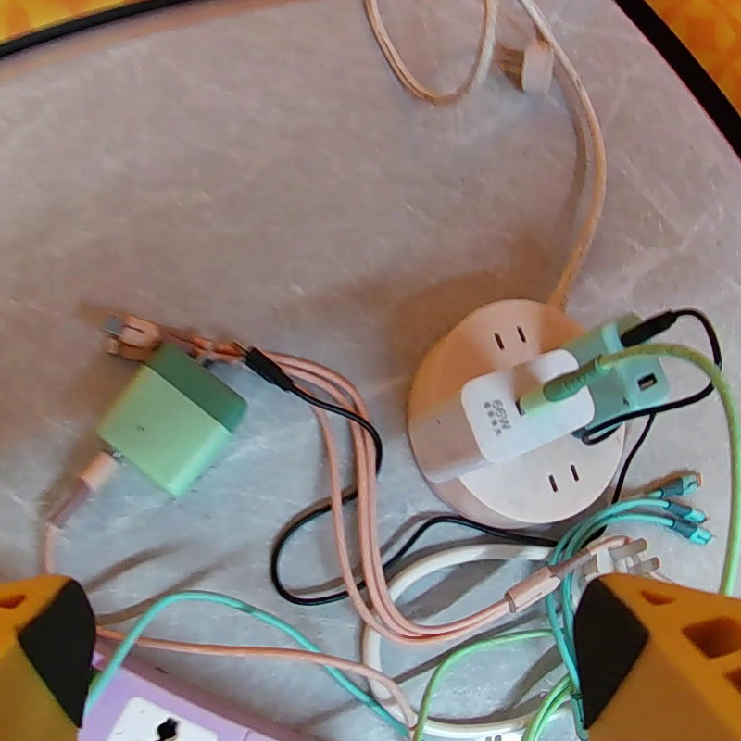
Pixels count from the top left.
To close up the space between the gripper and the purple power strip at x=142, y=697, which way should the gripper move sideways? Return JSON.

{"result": "left"}

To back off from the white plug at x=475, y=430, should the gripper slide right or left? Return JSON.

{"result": "left"}

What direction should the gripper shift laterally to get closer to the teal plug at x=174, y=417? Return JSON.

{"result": "left"}

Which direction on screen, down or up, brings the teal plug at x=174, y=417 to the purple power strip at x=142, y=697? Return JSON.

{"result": "down"}

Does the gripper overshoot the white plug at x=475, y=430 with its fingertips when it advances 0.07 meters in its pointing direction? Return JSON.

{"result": false}

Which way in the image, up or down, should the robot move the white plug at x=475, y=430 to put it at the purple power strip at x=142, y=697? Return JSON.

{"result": "down"}

